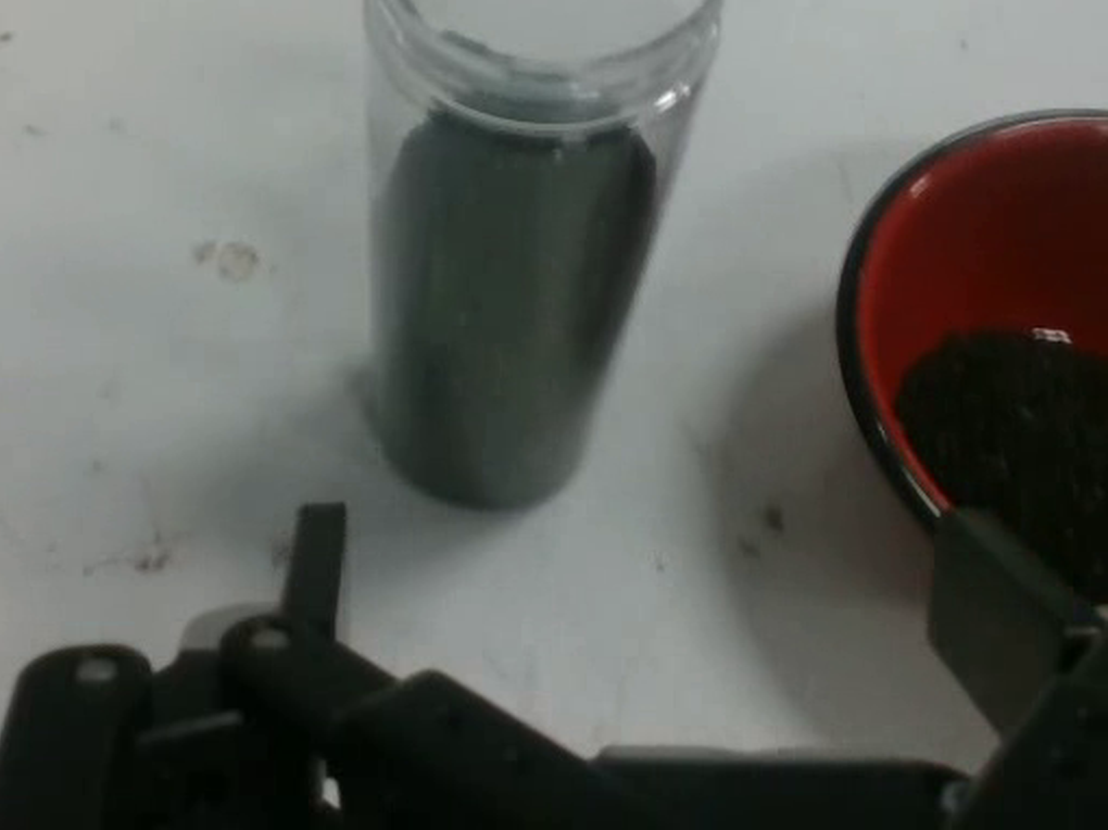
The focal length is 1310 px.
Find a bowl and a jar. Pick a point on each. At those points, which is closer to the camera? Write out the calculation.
Bowl: at (1000, 331), depth ≈ 37.6 cm
Jar: at (524, 220), depth ≈ 24.1 cm
Comparison: 24.1 < 37.6
Answer: jar
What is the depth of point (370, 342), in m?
0.39
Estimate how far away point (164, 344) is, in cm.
38.4
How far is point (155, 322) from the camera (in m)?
0.39
